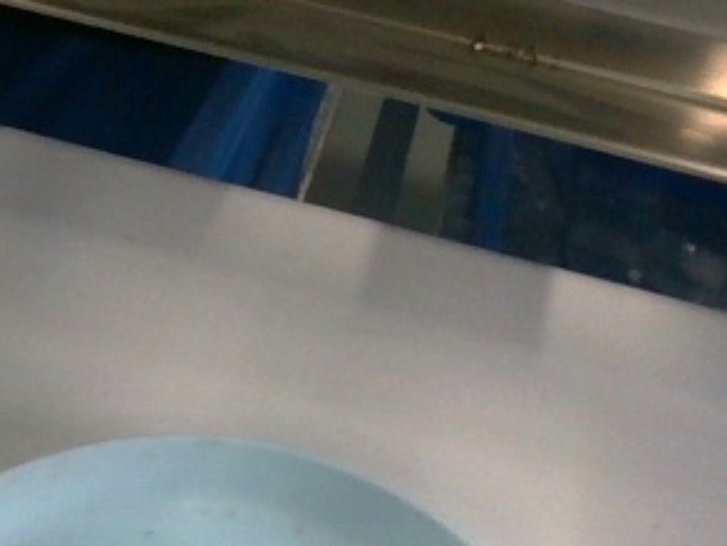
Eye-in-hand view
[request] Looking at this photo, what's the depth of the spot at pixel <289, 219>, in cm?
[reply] approximately 30.5 cm
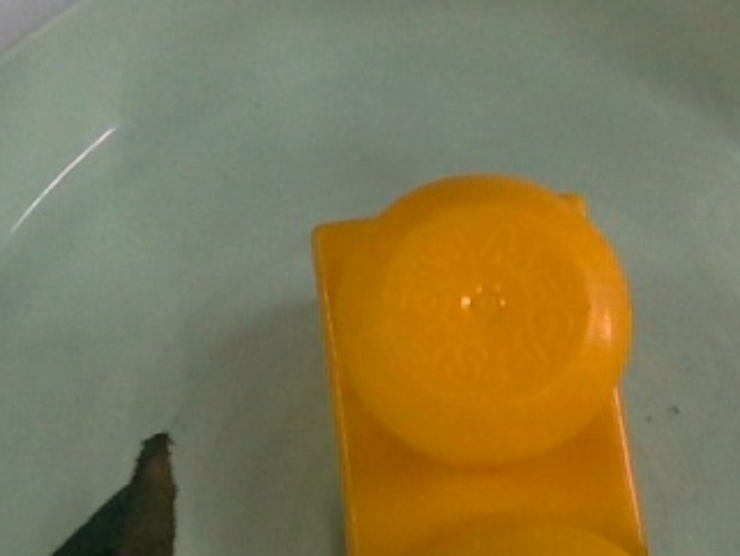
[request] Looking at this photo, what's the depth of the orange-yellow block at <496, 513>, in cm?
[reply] approximately 8.7 cm
